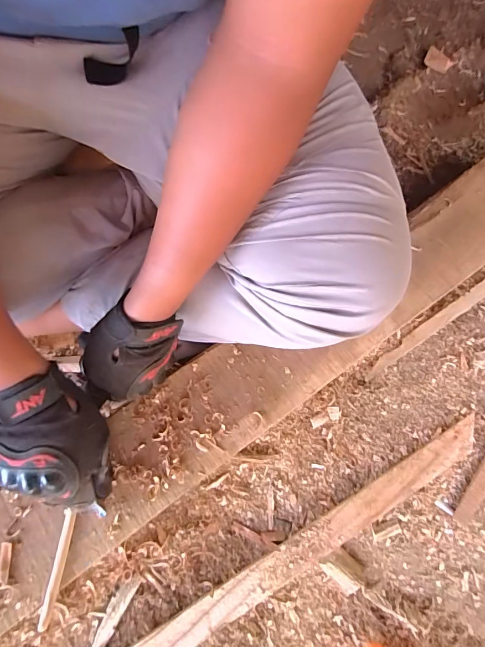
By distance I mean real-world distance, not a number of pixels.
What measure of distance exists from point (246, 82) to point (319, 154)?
0.315 feet

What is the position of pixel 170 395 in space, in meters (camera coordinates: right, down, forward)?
(-0.084, 0.084, 0.442)

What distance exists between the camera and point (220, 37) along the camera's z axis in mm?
270

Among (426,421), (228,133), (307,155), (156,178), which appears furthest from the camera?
(426,421)

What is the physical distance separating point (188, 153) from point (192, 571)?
45.9 cm

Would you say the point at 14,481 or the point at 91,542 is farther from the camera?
the point at 91,542

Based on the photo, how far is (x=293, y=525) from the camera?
469 mm

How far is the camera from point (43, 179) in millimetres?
405

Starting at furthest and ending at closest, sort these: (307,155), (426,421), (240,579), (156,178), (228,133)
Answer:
(426,421)
(240,579)
(156,178)
(307,155)
(228,133)

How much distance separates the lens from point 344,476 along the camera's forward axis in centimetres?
48.2

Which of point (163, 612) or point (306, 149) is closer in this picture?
point (306, 149)

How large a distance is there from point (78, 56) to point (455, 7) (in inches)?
31.19

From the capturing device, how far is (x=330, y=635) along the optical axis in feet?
1.435

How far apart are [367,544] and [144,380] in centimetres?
33.7

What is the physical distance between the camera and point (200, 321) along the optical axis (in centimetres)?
39.8

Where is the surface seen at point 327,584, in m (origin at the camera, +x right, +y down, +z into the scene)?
(0.102, 0.314, 0.455)

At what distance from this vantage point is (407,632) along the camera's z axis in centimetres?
43.6

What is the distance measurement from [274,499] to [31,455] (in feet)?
0.948

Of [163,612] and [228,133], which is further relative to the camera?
[163,612]

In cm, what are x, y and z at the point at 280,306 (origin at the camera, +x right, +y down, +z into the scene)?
(3.6, -1.6, 35.7)

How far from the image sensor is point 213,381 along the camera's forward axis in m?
0.446

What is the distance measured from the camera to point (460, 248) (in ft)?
1.629

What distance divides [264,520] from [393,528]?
15.7 cm
